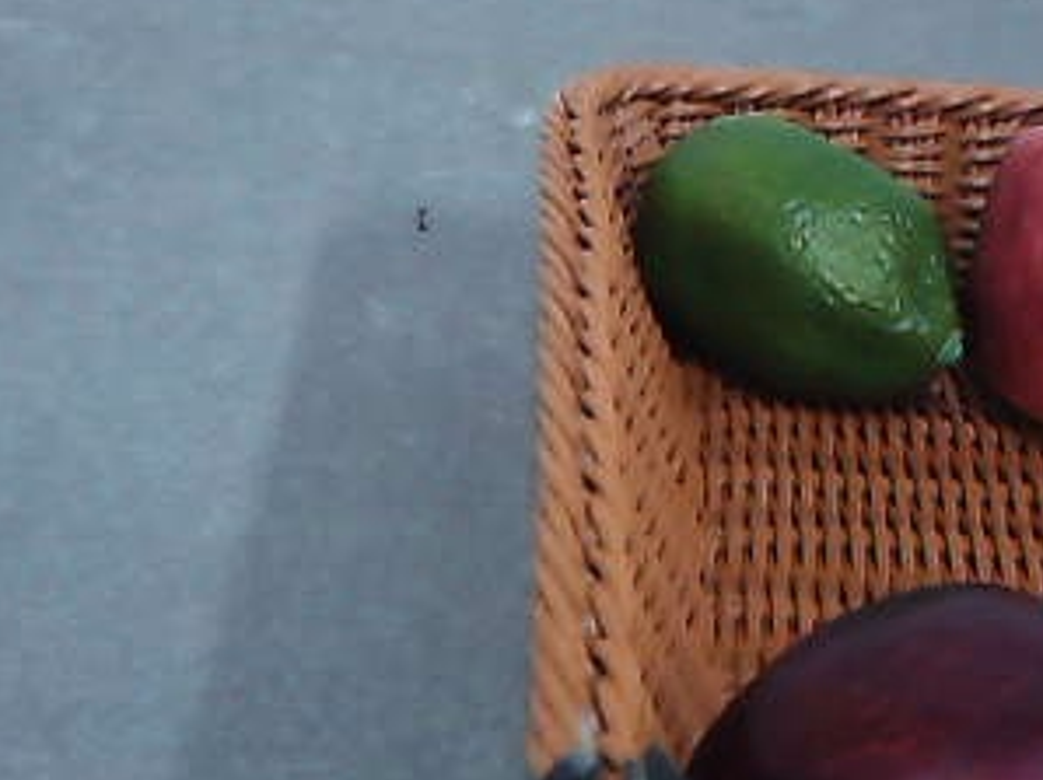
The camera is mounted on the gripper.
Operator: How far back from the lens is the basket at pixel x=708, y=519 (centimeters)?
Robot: 33.2 cm
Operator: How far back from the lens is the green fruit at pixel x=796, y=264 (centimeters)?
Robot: 34.7 cm
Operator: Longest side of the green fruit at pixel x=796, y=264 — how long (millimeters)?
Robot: 81 mm
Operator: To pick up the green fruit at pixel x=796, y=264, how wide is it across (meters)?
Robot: 0.057 m
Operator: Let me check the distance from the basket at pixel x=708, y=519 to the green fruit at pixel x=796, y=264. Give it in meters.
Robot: 0.060 m
